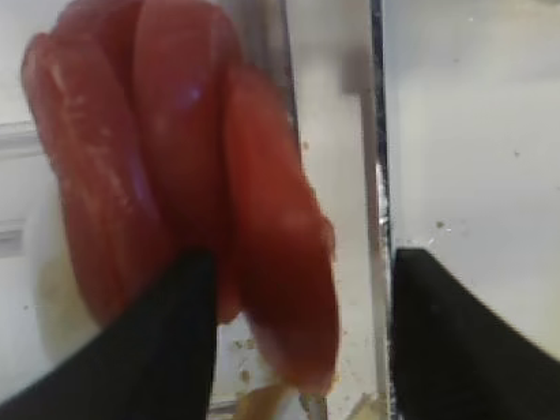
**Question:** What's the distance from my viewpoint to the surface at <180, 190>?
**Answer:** The surface at <180, 190> lies at roughly 4.9 inches from the camera.

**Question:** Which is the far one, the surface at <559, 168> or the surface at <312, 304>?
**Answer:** Measured from the camera, the farther of the surface at <559, 168> and the surface at <312, 304> is the surface at <559, 168>.

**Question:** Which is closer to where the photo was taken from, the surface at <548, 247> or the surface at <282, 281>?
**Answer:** Between the surface at <548, 247> and the surface at <282, 281>, the one that comes first in depth is the surface at <282, 281>.

